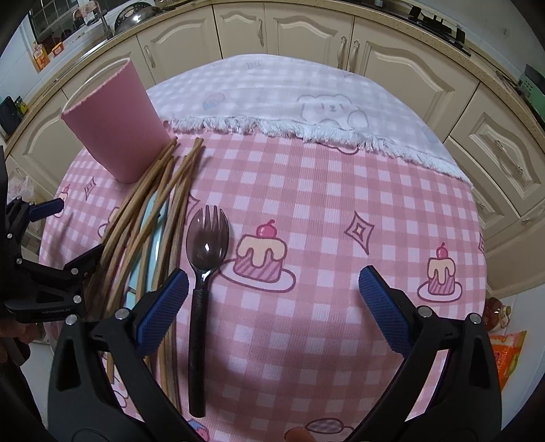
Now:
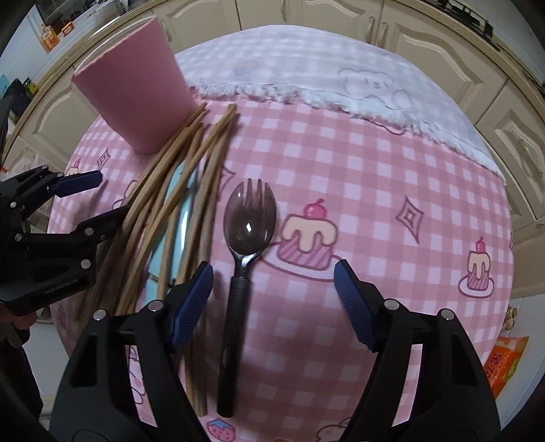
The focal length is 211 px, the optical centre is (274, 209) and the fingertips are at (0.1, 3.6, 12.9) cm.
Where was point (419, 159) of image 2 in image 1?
[371, 175]
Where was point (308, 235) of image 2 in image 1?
[260, 252]
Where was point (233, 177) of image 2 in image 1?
[197, 204]
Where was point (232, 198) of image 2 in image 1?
[192, 223]
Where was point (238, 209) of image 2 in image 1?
[198, 231]
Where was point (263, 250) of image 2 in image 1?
[219, 265]
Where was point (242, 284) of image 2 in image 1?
[202, 295]
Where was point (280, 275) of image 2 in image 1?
[236, 287]
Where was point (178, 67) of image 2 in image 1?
[152, 105]
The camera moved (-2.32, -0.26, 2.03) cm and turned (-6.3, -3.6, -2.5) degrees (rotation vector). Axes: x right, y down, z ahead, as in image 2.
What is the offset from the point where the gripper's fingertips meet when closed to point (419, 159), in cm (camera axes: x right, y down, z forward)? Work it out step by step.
In image 1: (371, 175)
Lens distortion: too large to triangulate
Estimated depth ~ 14.5 cm
Right of the camera ~ 12.3 cm
Down from the camera ~ -4.3 cm
Offset = (right, down, depth) - fingertips = (12.3, -4.3, 14.5) - (0.1, 3.6, 12.9) = (12.2, -7.9, 1.6) cm
Would closing now pinch that exact spot? no
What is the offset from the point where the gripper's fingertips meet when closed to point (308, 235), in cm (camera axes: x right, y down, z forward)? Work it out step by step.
In image 1: (260, 252)
Lens distortion: small
Without the rotation = (260, 252) rotated by (6.3, 3.6, 2.5) degrees = (272, 228)
Shift in x = 272 - 308 = -36 px
Pixels from centre = 272 - 274 = -2 px
Depth = (focal length * move right - pixels from centre * move ahead) / shift = (211 * (-2.32) - (-2) * 2.03) / (-36) = (-489.52 - (-4.06)) / (-36) = -485.46 / (-36) = 13.5 cm
Right of the camera = (x - centre x) * depth / focal length = (308 - 274) * 13.5 / 211 = 2.2 cm
Down from the camera = (y - centre y) * depth / focal length = (235 - 209) * 13.5 / 211 = 1.7 cm
Offset = (right, down, depth) - fingertips = (2.2, 1.7, 13.5) - (0.1, 3.6, 12.9) = (2.1, -1.9, 0.6) cm
Would closing now pinch that exact spot? maybe
